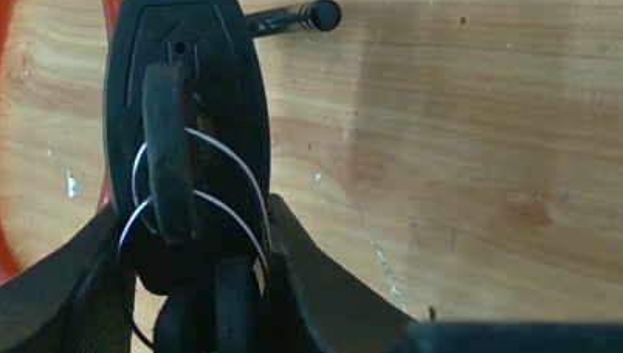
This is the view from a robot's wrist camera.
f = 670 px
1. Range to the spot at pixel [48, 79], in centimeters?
31.5
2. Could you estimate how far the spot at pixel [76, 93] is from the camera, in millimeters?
298
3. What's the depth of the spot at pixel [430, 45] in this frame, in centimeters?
17.6
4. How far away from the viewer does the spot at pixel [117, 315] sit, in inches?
3.9
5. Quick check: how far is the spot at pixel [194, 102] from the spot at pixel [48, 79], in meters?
0.229
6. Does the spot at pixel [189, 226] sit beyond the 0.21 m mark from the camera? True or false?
false
